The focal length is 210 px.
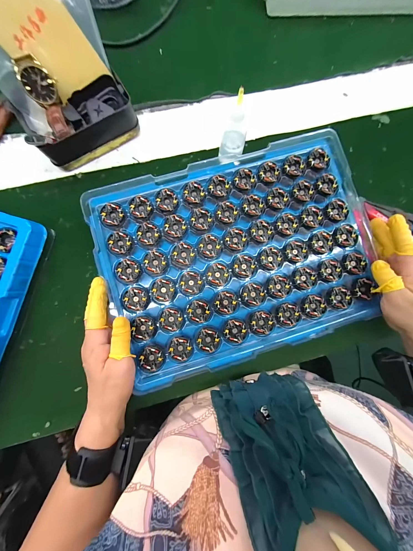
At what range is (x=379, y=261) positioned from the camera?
270mm

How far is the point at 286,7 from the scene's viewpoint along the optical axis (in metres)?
0.349

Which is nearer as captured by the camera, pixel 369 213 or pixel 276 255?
pixel 276 255

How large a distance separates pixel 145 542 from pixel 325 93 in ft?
1.933

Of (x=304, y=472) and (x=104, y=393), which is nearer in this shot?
(x=304, y=472)

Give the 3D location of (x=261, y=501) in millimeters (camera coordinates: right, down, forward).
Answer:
(39, 159, 148)

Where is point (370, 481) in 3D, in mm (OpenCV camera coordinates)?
(124, 155, 158)

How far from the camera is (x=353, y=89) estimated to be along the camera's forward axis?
0.359 m

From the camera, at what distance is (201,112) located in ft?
1.126

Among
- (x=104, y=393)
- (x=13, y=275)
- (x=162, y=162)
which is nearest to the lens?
(x=104, y=393)

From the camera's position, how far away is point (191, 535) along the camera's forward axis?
14.4 centimetres

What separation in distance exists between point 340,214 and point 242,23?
0.375 m

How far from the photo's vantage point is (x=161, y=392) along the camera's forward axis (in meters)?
0.291

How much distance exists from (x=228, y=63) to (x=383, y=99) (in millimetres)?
270

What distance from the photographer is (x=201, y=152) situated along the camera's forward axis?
1.103 ft

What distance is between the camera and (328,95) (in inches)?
13.86

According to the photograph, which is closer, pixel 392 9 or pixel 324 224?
pixel 324 224

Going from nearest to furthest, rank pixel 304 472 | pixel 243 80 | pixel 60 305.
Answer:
pixel 304 472 → pixel 60 305 → pixel 243 80

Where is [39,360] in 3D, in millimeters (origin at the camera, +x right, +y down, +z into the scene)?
(-230, 116, 289)

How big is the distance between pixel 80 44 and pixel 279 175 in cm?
30.1

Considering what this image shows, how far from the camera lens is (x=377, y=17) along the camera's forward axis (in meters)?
0.369

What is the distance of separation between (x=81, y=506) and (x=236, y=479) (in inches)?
7.55

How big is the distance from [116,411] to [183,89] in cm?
49.0
